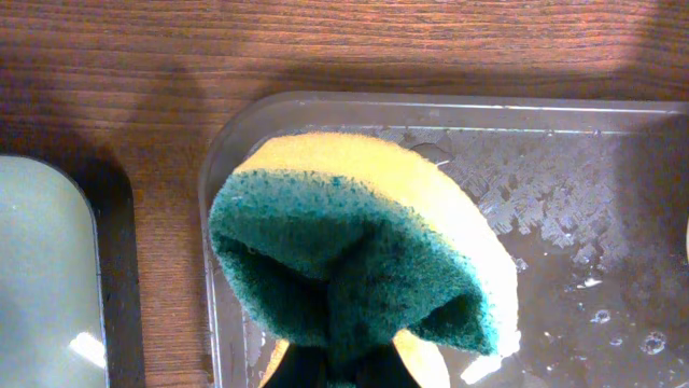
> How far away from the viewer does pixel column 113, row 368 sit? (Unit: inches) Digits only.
5.9
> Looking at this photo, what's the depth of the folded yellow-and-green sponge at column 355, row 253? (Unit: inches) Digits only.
2.9
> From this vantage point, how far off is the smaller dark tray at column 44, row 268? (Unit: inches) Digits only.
7.0
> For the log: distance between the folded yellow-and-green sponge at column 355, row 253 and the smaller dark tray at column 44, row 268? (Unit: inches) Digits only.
7.5
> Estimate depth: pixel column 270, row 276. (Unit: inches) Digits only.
3.2
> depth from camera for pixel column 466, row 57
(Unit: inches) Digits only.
6.6
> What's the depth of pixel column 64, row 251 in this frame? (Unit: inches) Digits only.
7.0
